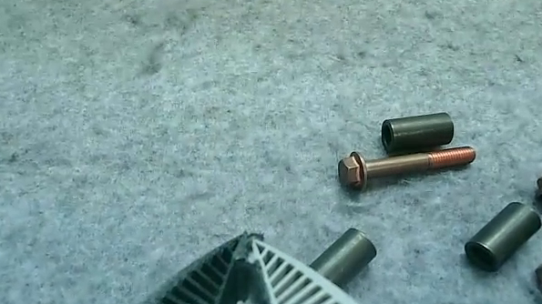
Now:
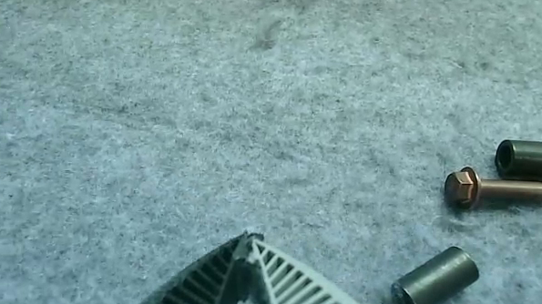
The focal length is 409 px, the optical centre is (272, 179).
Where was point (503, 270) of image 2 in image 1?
[401, 240]
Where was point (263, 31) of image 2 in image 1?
[148, 56]
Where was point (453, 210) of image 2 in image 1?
[349, 194]
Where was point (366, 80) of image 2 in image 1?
[253, 87]
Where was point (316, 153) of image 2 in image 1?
[214, 165]
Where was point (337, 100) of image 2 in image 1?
[228, 111]
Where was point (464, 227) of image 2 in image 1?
[361, 207]
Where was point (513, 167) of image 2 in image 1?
[394, 144]
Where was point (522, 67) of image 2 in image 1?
[395, 50]
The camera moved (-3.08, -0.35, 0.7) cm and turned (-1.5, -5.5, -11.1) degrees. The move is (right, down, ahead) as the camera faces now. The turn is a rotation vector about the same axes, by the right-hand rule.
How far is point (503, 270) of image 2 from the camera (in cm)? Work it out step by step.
Same point in image 1: (401, 240)
Lens distortion: small
Without the rotation = (401, 240) rotated by (1.5, 5.5, 11.1) degrees = (431, 259)
Shift in x = 431 - 503 = -72 px
Pixels from centre = 431 - 272 = 159 px
Depth = (focal length * move right - pixels from centre * move ahead) / shift = (409 * (-3.08) - 159 * 0.7) / (-72) = (-1259.72 - 111.3) / (-72) = -1371.02 / (-72) = 19.0 cm
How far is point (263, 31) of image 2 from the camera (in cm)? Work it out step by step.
Same point in image 1: (148, 56)
Lens distortion: small
Without the rotation = (148, 56) rotated by (1.5, 5.5, 11.1) degrees = (215, 29)
Shift in x = 215 - 263 = -48 px
Pixels from centre = 215 - 272 = -57 px
Depth = (focal length * move right - pixels from centre * move ahead) / shift = (409 * (-3.08) - (-57) * 0.7) / (-48) = (-1259.72 - (-39.9)) / (-48) = -1219.82 / (-48) = 25.4 cm
